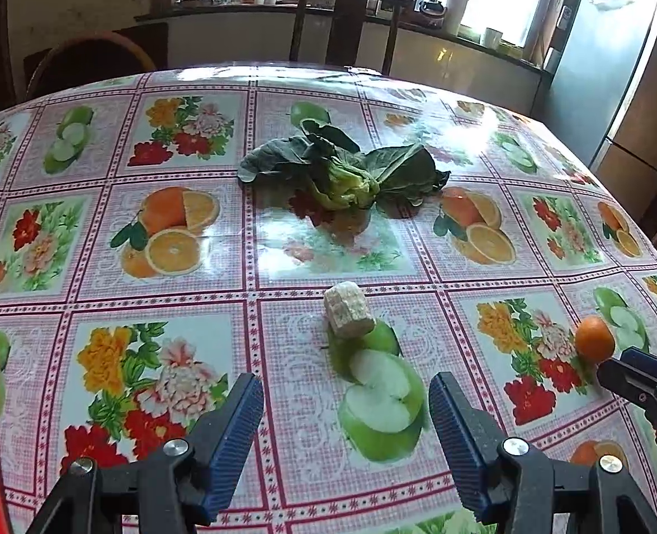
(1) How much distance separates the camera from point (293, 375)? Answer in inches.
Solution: 6.6 in from the camera.
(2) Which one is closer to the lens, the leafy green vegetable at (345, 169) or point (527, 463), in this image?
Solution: That's point (527, 463).
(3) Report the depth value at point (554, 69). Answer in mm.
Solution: Around 1220 mm.
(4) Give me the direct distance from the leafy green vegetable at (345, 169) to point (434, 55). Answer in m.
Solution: That's roughly 1.390 m.
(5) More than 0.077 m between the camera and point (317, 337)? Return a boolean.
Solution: true
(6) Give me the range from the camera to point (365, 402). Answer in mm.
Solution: Roughly 164 mm from the viewpoint.
